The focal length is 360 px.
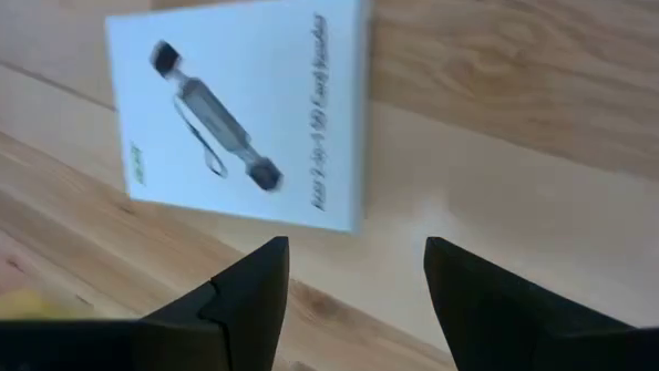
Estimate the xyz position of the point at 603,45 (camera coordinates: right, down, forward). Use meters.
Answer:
(0.081, -0.041, 0.106)

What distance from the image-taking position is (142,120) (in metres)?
0.161

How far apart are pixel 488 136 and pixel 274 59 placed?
0.081 meters

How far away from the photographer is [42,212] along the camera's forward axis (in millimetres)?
238

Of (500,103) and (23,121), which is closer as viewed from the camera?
(500,103)

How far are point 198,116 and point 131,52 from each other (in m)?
0.044

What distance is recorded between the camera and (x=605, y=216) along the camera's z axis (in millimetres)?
115

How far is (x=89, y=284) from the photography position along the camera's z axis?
23.5cm

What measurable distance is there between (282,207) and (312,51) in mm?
61

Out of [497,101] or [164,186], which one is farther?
[164,186]

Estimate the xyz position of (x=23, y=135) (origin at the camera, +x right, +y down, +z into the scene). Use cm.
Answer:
(-19.7, -3.2, 22.8)

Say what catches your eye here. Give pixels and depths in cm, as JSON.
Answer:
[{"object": "white card box", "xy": [248, 104], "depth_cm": 14.0}]

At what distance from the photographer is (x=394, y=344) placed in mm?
155

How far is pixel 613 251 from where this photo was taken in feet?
0.381

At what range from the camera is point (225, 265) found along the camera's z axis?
183 millimetres

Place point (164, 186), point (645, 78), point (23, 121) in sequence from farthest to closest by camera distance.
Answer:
point (23, 121)
point (164, 186)
point (645, 78)

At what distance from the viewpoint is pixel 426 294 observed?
0.144 m

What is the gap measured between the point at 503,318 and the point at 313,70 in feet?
0.320
